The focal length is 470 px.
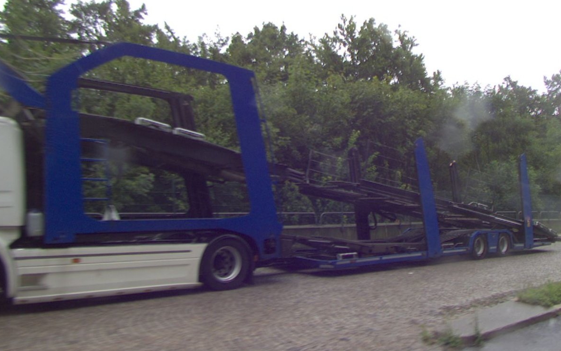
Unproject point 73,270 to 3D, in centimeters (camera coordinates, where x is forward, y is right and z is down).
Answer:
(683, -292, 130)

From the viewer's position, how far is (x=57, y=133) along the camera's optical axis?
22.4 feet

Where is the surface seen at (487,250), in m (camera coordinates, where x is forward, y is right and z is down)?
(13.16, 5.98, 2.08)

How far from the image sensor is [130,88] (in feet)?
32.7

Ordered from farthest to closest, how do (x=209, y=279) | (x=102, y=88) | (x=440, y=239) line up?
(x=440, y=239) → (x=102, y=88) → (x=209, y=279)

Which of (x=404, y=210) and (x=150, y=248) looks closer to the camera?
(x=150, y=248)

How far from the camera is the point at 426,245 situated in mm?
11878

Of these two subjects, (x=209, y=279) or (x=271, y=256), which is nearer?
(x=209, y=279)

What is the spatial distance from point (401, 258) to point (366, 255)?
1243mm

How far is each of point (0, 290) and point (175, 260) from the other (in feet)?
7.95

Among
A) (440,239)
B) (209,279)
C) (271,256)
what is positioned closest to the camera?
(209,279)

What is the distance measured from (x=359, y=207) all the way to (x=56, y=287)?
890 cm

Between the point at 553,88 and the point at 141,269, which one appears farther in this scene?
the point at 553,88

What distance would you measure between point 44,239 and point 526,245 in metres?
13.6

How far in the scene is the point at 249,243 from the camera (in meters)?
8.85

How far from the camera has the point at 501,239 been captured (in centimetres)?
1370

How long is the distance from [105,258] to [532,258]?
11.6 metres

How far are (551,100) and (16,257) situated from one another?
4904 centimetres

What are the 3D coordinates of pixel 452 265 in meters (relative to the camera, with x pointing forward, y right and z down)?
(11.63, 4.37, 2.18)

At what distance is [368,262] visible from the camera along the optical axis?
1039cm

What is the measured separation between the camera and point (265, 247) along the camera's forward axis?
8.86 m

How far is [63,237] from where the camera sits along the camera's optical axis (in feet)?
22.3

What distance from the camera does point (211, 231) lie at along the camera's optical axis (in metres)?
8.39
